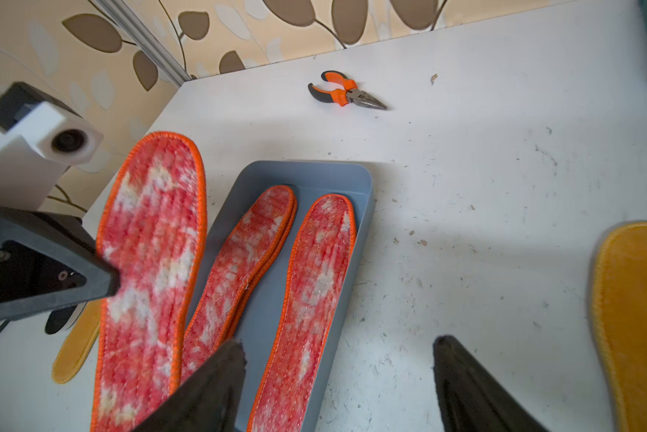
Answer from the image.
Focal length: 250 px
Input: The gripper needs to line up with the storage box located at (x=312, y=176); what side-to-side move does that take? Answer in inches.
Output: Just about 1.1 inches left.
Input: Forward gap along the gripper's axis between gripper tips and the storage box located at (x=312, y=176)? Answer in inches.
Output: Estimated 8.8 inches.
